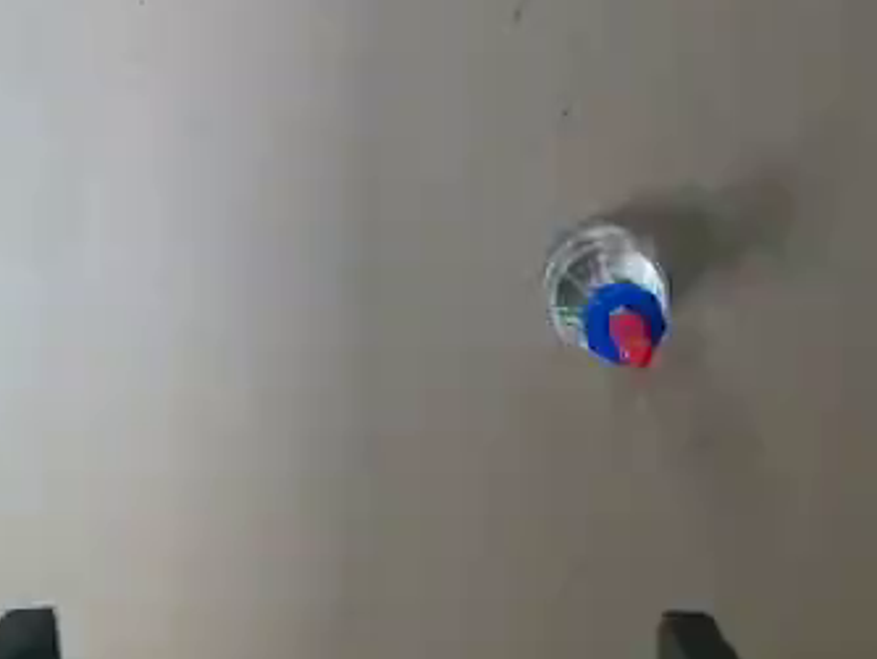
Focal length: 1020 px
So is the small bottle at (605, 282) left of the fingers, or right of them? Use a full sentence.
With respect to the fingers, the small bottle at (605, 282) is located on the right.
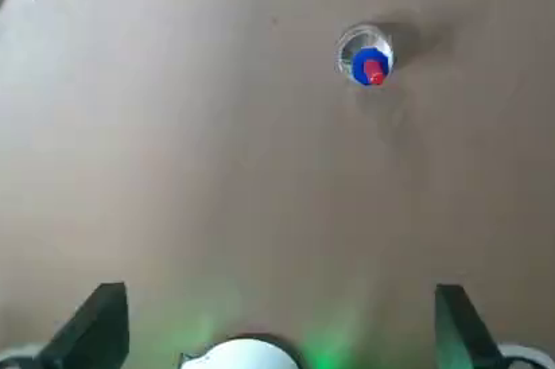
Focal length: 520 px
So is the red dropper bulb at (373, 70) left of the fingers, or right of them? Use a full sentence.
With respect to the fingers, the red dropper bulb at (373, 70) is located on the right.
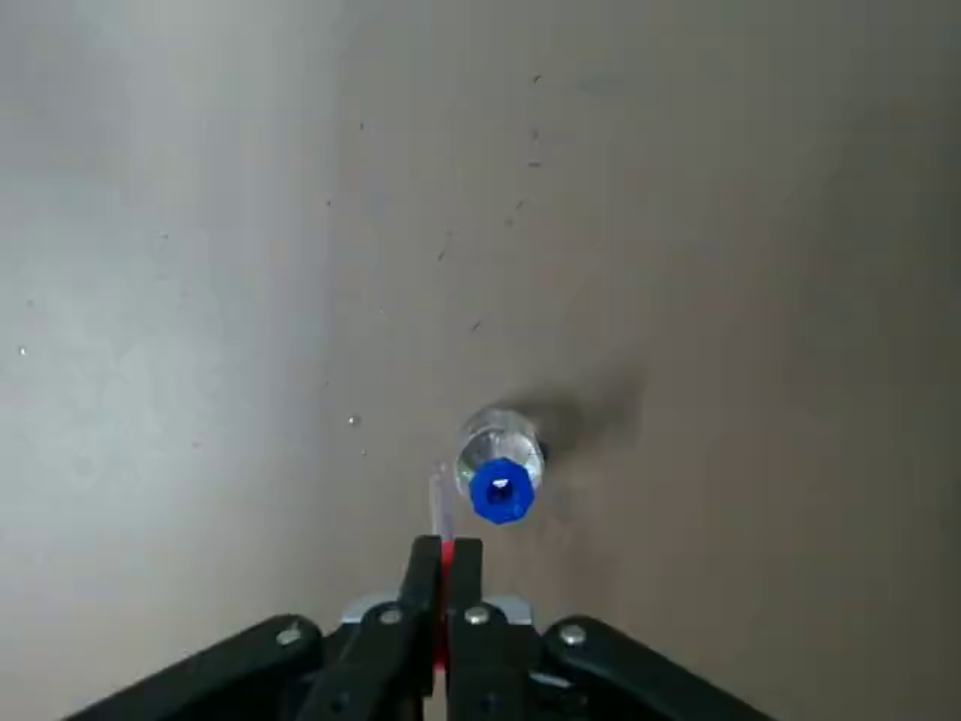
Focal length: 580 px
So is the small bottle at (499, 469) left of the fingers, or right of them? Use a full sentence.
With respect to the fingers, the small bottle at (499, 469) is located on the right.
